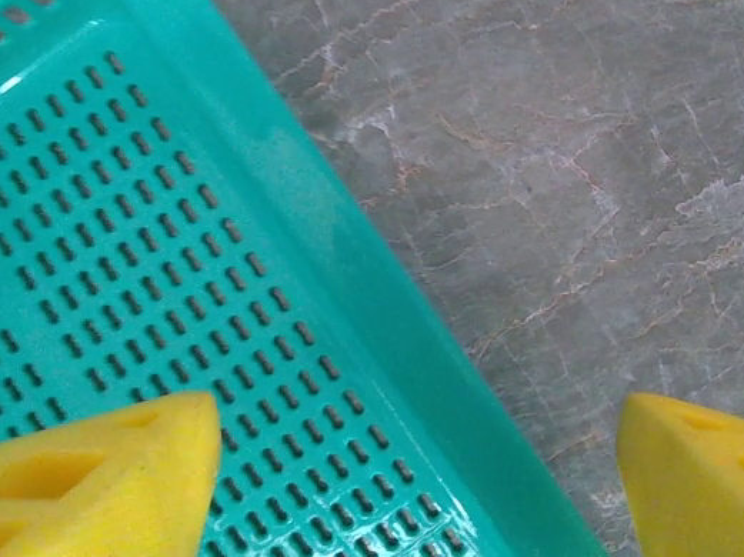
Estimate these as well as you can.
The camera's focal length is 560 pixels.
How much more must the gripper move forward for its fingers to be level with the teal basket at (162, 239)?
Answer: 10.9 cm.
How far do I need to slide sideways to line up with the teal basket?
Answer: Left by 9.4 cm.
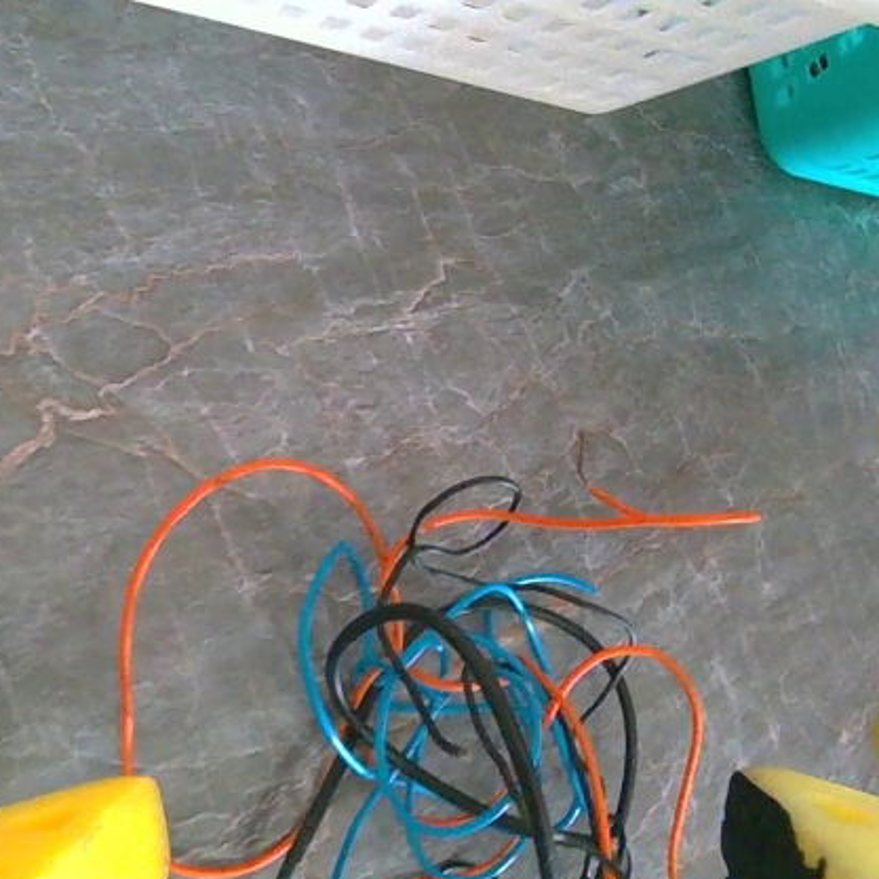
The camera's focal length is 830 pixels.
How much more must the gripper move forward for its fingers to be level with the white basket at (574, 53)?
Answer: 15.8 cm.
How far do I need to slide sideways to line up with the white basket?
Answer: Right by 3.1 cm.
